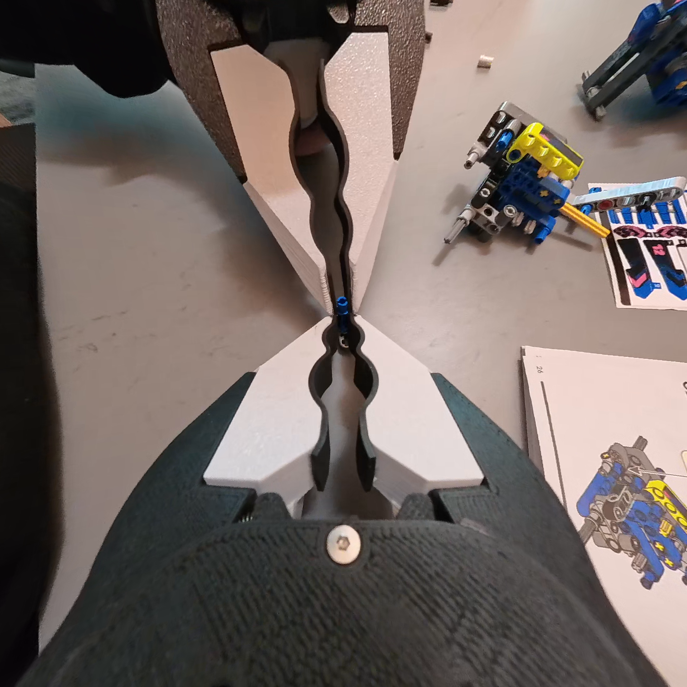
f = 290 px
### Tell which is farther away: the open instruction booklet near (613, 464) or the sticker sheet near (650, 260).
sticker sheet

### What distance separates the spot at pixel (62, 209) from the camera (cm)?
20

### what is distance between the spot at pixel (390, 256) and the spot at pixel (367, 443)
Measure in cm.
13

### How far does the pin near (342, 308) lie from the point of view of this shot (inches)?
5

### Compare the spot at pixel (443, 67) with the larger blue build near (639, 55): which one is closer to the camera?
larger blue build near (639, 55)

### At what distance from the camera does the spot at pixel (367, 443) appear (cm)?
7

